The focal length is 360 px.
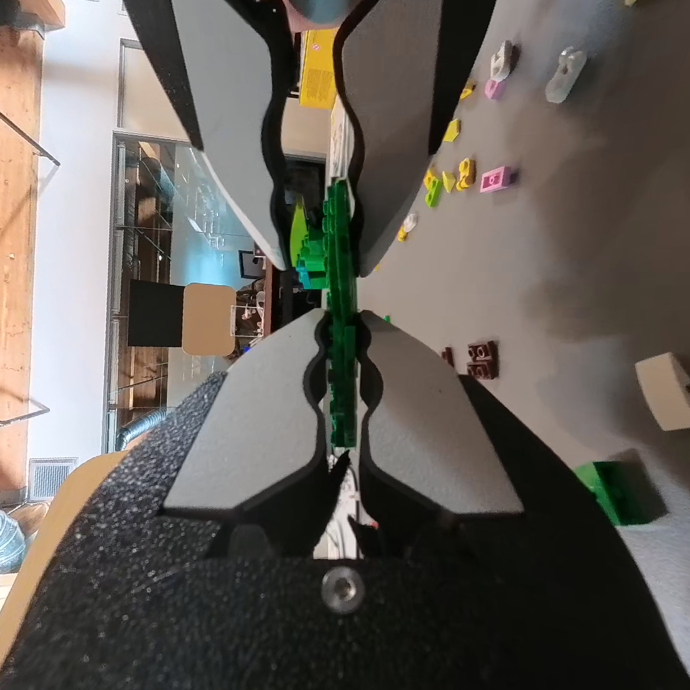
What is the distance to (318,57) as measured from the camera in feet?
1.638

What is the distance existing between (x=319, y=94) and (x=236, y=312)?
1339 millimetres

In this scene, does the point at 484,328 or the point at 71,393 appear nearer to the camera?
the point at 484,328

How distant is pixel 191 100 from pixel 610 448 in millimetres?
161

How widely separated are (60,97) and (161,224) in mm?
1468

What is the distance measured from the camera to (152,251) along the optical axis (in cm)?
373.3

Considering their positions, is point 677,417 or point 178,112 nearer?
point 677,417

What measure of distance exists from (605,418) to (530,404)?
0.100ft

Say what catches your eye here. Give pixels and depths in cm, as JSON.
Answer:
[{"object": "grey table", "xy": [607, 258], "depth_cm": 10.7}, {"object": "flat green lego assembly", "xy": [340, 282], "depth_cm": 11.0}, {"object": "green brick", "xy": [616, 495], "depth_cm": 9.7}]

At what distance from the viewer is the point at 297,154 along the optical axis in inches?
153.17

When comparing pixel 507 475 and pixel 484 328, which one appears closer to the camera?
pixel 507 475

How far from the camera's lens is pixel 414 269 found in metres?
0.249

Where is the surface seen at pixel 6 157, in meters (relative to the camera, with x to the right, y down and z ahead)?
(-3.162, -1.757, 3.271)

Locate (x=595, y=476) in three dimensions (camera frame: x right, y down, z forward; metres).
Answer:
(0.068, 0.035, 0.099)

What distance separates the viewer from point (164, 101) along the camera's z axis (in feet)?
12.145

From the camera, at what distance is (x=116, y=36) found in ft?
11.660

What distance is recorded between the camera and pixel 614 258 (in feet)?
0.342

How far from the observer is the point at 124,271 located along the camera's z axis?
12.217 ft
